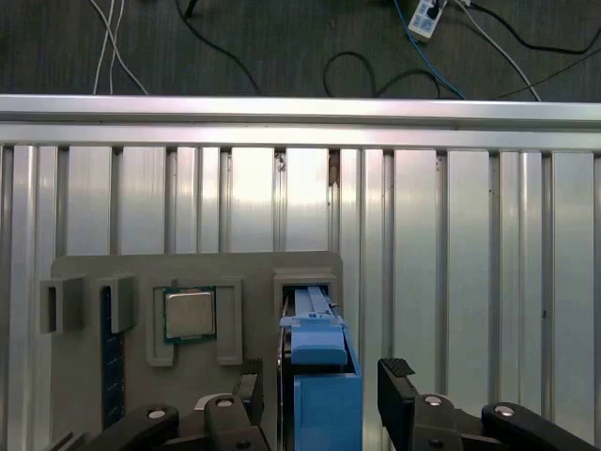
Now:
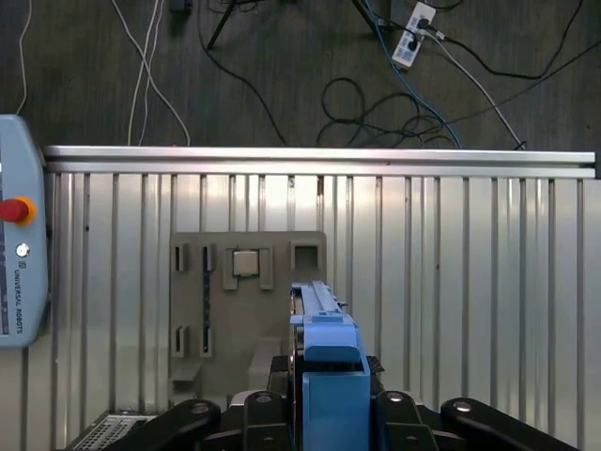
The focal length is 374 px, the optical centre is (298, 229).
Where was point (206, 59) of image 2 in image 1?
[183, 29]
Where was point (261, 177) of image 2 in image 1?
[225, 151]
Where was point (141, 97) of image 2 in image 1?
[105, 73]
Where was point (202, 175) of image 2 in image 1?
[115, 147]
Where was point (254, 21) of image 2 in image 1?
out of view
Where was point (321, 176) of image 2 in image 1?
[335, 149]
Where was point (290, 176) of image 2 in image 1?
[278, 149]
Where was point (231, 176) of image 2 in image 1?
[169, 149]
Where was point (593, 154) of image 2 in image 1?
out of view
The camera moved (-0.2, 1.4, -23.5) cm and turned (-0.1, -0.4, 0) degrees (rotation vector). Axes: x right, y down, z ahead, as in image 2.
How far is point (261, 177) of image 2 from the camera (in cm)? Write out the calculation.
Same point in image 1: (225, 151)
Lens distortion: small
Corrected for the turn = (225, 151) rotated by (0.1, 0.4, 0) degrees = (228, 150)
Shift in x = 228 − 261 = -33 px
Pixels from centre = 228 − 298 = -70 px
Depth = (focal length × move right − pixels from centre × move ahead) / shift = (374 × (-0.2) − (-70) × (-23.5)) / (-33) = (-74.8 − 1645) / (-33) = -1719.8 / (-33) = 52.1 cm
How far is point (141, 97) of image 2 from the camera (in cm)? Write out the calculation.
Same point in image 1: (105, 73)
Lens distortion: small
Corrected for the turn = (105, 73) rotated by (0.1, 0.4, 0) degrees = (108, 73)
Shift in x = 108 − 141 = -33 px
Pixels from centre = 108 − 298 = -190 px
Depth = (focal length × move right − pixels from centre × move ahead) / shift = (374 × (-0.2) − (-190) × (-23.5)) / (-33) = (-74.8 − 4465) / (-33) = -4539.8 / (-33) = 137.6 cm
